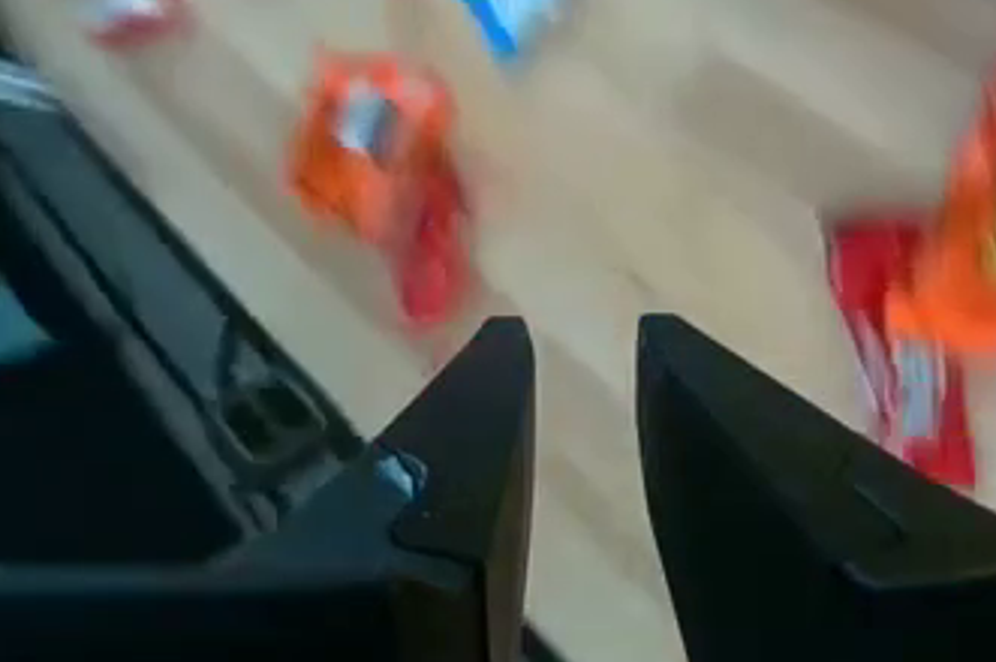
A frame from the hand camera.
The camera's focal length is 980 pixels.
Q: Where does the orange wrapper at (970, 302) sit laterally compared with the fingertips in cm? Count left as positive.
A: -10.5
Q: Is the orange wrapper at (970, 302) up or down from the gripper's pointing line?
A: down
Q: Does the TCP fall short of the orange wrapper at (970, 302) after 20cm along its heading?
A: No
